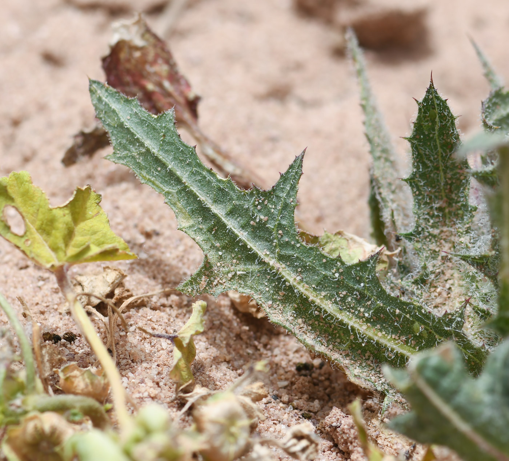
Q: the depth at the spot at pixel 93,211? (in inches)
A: 4.2
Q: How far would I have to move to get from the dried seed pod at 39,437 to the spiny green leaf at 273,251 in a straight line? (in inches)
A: 1.8
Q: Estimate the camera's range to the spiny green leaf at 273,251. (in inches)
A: 4.6
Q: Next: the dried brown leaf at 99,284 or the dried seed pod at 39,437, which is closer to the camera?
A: dried seed pod
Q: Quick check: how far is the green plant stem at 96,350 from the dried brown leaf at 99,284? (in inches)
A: 0.9
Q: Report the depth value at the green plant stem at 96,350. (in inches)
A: 3.8
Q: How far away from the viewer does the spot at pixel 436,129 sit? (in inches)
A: 4.6
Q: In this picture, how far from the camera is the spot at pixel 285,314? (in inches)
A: 4.5
